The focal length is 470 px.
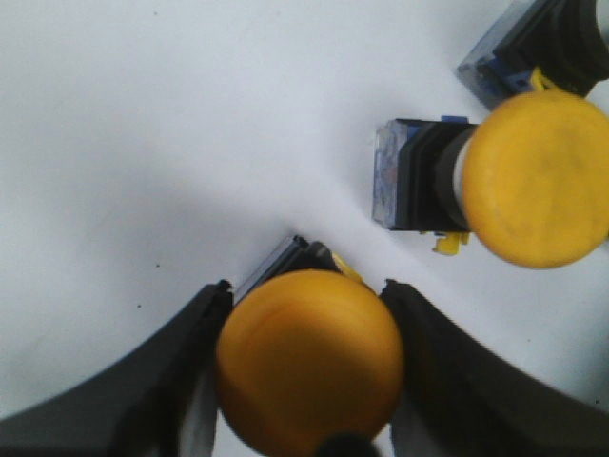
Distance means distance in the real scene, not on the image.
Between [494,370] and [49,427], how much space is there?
2.70 inches

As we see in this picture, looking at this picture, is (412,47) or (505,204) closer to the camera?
(505,204)

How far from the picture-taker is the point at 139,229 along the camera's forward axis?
0.519 ft

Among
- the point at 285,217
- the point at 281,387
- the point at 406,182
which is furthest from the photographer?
the point at 285,217

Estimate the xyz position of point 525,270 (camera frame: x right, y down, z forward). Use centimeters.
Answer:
(8.6, 2.5, 18.4)

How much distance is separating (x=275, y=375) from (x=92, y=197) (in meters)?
0.096

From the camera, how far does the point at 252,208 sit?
16.4 cm

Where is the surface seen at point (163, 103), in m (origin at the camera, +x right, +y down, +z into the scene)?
(-0.048, -0.035, 0.157)

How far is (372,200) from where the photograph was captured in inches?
6.78

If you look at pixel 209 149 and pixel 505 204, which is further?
pixel 209 149

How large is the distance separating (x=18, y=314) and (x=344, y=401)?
0.387 ft

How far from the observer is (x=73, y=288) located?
15.6cm

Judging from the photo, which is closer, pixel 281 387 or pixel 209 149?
pixel 281 387

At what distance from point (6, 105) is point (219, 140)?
0.219 ft

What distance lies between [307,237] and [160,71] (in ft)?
0.248

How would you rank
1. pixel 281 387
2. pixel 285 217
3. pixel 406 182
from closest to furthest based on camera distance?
pixel 281 387 < pixel 406 182 < pixel 285 217

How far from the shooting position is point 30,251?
0.153m

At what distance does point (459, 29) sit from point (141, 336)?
0.517 ft

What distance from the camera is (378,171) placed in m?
0.168

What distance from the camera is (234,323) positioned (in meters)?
0.098

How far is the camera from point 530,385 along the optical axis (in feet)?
0.251

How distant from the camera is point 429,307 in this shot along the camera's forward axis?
0.353 feet

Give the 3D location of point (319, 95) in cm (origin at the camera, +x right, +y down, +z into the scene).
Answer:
(0.5, -4.0, 16.6)
